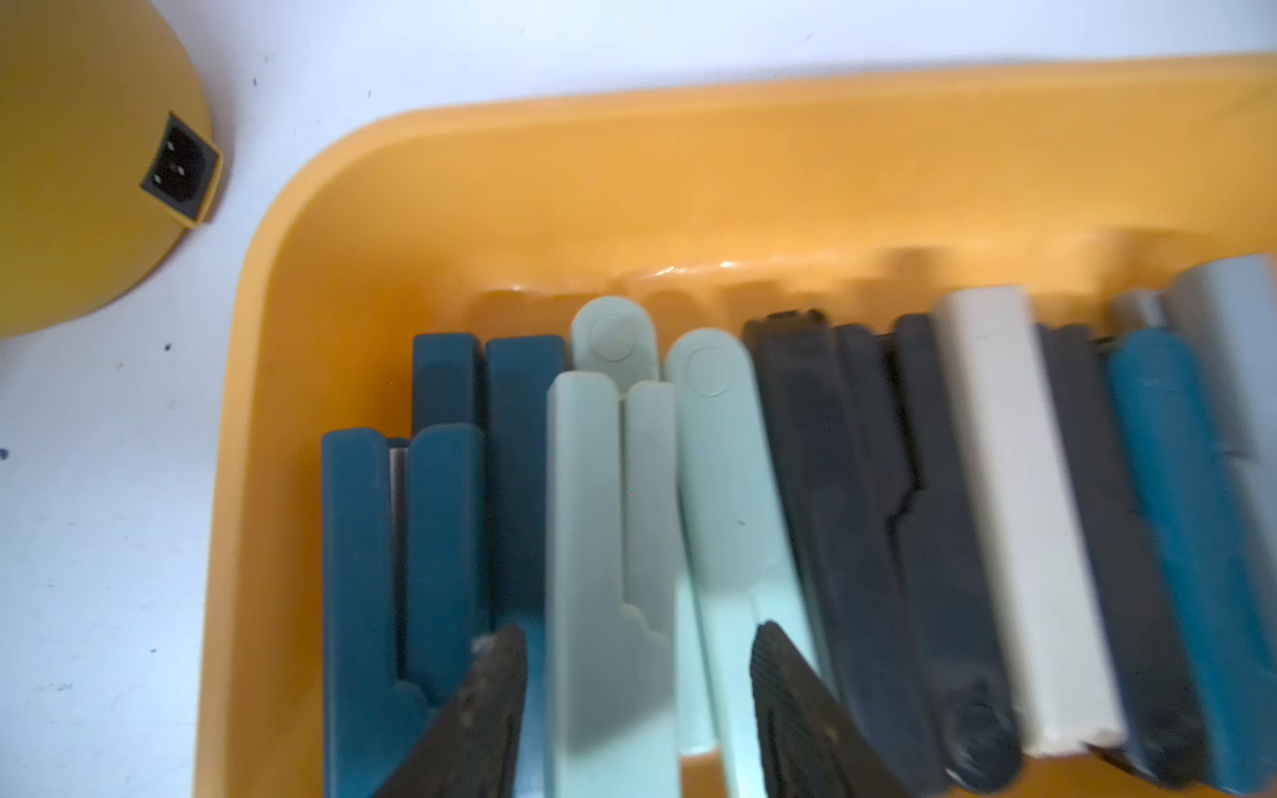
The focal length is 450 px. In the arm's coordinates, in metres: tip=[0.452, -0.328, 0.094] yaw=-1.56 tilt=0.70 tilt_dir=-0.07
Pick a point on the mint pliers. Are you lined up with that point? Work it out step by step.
Mint pliers: at (607, 552)
Spot straight below the gripper: (630, 618)
Error right in the image ~ -0.006 m
Error up in the image ~ 0.015 m
Image right, in the arm's axes = (cos(yaw), sin(yaw)) = (cos(-1.56), sin(-1.56)) = (0.011, -1.000)
Image up, in the arm's axes = (-sin(yaw), cos(yaw)) = (1.000, 0.011)
Move = error right * image right + error up * image up = -0.006 * (0.011, -1.000) + 0.015 * (1.000, 0.011) = (0.015, 0.006) m
Goal = tip + move = (0.452, -0.328) + (0.015, 0.006) = (0.467, -0.322) m
Length of the move = sqrt(0.015**2 + 0.006**2) = 0.016 m
Lined up (within 0.02 m)? 0.016 < 0.02, so yes
